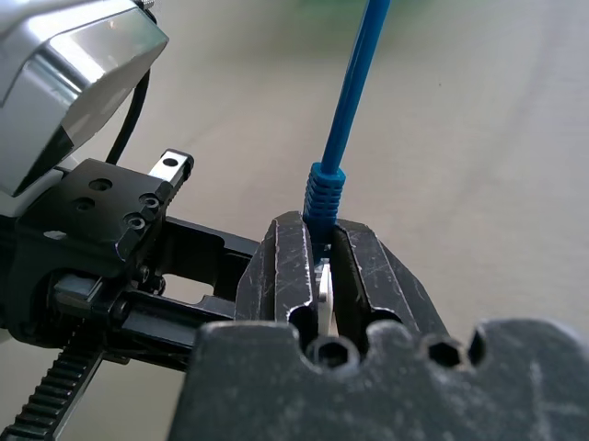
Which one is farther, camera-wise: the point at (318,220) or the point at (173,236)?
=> the point at (173,236)
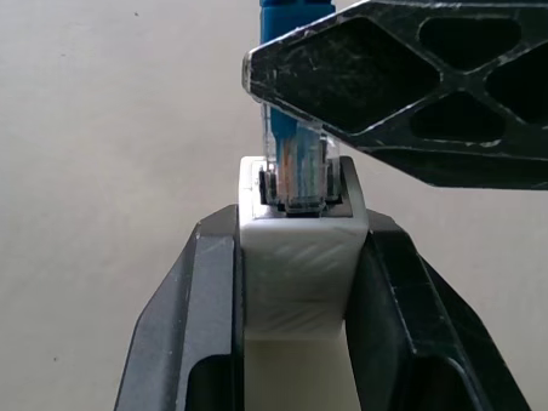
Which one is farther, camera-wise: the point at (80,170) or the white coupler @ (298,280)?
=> the point at (80,170)
